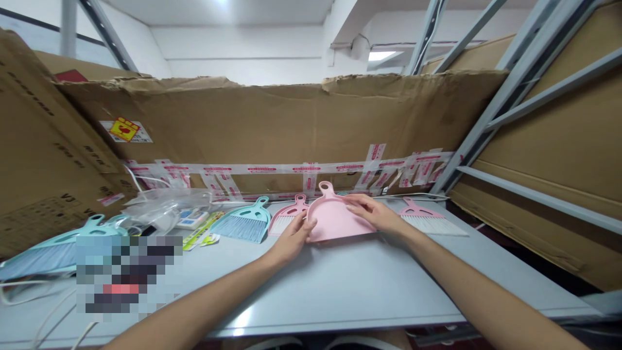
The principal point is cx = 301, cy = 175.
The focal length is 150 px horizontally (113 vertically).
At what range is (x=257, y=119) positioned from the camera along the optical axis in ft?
1.218

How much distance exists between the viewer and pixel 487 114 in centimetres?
39.1

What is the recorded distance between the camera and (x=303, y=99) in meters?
0.345

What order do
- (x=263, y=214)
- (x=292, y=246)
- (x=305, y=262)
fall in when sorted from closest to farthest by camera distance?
(x=292, y=246) → (x=305, y=262) → (x=263, y=214)

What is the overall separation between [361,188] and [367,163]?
147 millimetres

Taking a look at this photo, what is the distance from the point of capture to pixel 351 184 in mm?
548

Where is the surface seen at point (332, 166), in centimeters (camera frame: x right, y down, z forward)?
(9.3, -3.8, 47.0)

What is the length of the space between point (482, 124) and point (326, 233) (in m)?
0.552

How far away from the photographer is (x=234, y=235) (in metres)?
0.432

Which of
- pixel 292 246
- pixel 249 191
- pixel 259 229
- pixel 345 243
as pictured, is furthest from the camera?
pixel 249 191

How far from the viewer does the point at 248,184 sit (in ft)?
1.696

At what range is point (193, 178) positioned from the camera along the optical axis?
50.1 centimetres

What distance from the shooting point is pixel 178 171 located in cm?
48.4

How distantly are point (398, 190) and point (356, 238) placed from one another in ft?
1.084

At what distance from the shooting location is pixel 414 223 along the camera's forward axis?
453 millimetres

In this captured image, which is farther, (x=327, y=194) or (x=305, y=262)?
(x=327, y=194)

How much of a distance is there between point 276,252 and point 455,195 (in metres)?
0.649

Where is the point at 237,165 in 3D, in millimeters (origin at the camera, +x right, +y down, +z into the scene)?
(-190, -40, 461)

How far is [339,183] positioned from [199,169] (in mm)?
466

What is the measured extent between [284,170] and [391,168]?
0.338 m

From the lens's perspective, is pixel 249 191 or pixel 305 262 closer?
pixel 305 262

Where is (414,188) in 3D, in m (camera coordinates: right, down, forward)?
(0.443, 0.067, 0.603)

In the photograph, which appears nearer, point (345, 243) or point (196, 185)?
point (345, 243)
